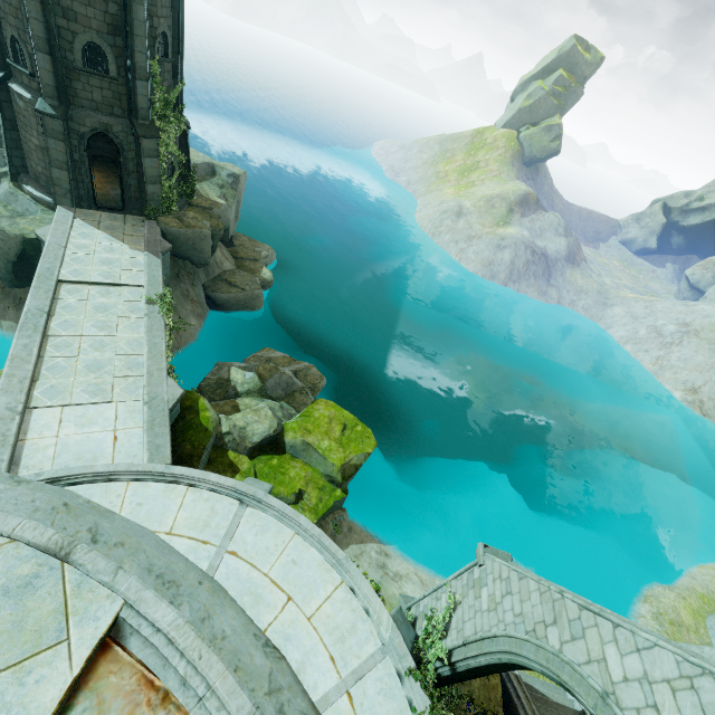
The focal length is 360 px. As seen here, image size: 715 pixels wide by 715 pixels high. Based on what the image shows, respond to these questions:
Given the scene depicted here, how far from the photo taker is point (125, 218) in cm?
1797

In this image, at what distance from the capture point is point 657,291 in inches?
2137

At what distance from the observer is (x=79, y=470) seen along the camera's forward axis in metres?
9.09

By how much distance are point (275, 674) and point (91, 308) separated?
15317mm

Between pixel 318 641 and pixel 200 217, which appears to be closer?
pixel 318 641

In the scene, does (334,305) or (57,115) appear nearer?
(57,115)

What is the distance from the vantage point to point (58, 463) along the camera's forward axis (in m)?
9.31

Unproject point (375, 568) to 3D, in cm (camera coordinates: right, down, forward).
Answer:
(72, 821, 1394)

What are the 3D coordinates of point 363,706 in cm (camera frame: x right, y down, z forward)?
(13, 761, 780)

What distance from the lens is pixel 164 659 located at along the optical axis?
1667mm

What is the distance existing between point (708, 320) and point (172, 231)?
5276 cm

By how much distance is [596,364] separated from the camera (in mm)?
40531

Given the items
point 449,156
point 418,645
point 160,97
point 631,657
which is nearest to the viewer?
point 631,657

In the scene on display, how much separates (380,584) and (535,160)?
6570 centimetres

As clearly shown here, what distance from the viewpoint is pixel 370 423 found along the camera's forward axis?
29.5 meters

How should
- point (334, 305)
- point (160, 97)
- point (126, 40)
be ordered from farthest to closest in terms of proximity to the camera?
point (334, 305) > point (160, 97) > point (126, 40)

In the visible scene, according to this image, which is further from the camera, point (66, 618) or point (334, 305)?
point (334, 305)

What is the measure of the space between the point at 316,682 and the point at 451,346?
33.8 m

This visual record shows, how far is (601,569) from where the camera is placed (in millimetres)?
18766

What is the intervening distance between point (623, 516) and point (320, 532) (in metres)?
23.5

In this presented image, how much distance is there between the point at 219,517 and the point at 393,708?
593 centimetres

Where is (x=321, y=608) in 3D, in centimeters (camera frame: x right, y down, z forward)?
(-90, 620, 884)

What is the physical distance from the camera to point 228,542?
30.1 ft
